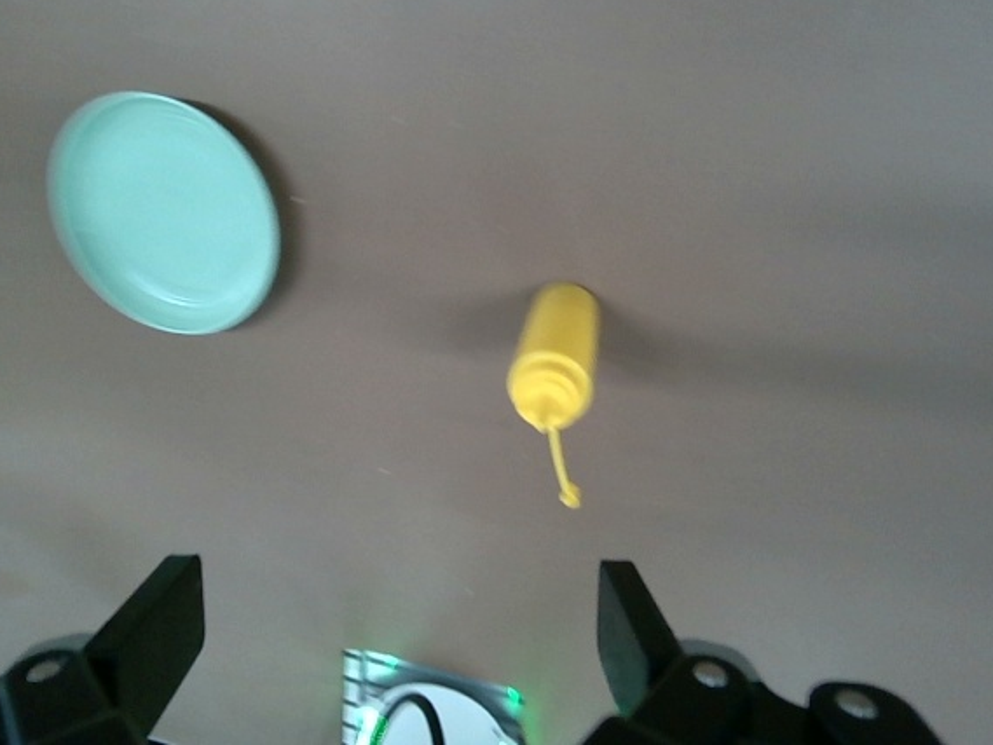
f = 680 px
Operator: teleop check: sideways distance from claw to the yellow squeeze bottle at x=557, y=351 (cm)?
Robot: 7.7 centimeters right, more or less.
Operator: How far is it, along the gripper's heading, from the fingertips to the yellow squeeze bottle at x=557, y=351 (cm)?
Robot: The yellow squeeze bottle at x=557, y=351 is 24.4 centimeters ahead.
